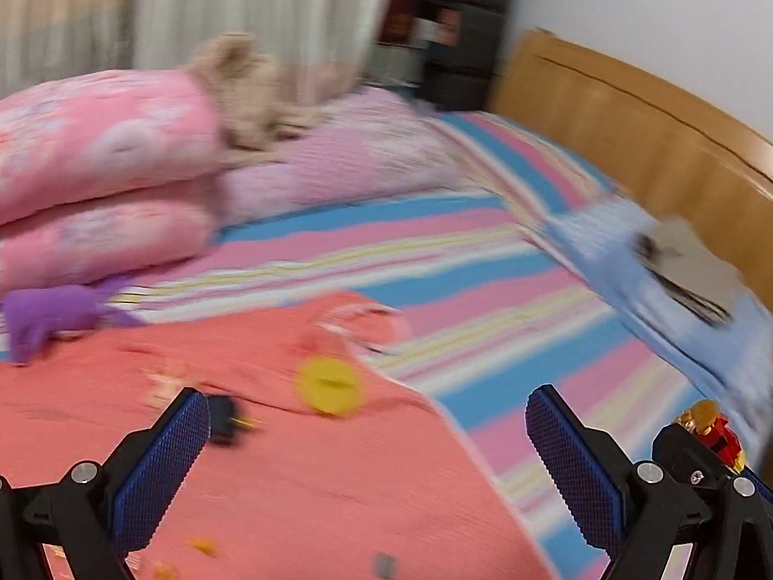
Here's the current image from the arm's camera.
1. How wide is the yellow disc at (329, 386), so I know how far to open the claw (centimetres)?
Approximately 8.8 cm
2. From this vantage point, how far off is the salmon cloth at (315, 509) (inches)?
Approximately 14.1 in
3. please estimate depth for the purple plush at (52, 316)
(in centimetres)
Approximately 41.6 cm
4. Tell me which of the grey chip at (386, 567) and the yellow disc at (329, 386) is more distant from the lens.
The yellow disc
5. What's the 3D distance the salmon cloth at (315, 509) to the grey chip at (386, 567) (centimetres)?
Approximately 9.6 cm
